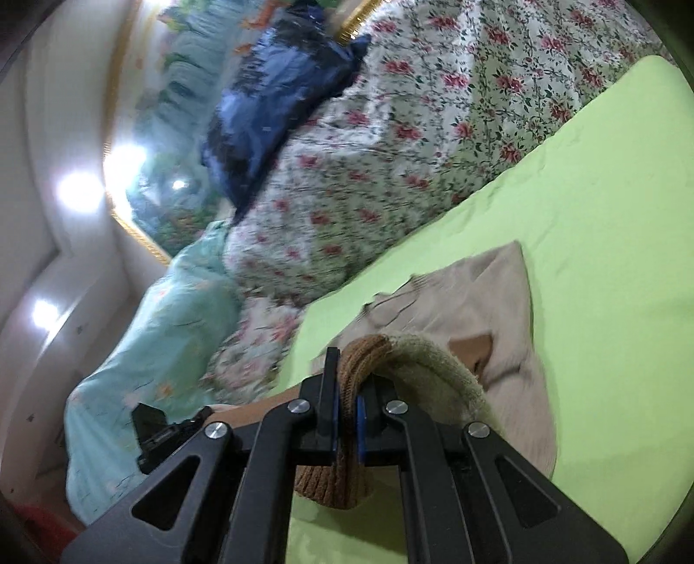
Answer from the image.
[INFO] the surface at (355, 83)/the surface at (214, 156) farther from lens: the surface at (214, 156)
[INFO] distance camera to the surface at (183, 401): 66.9 centimeters
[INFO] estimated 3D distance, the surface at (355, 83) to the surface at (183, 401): 96.0 centimeters
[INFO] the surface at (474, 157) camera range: 41.3 centimeters
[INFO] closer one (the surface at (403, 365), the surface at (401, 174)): the surface at (403, 365)
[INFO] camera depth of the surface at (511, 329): 24.1 centimeters
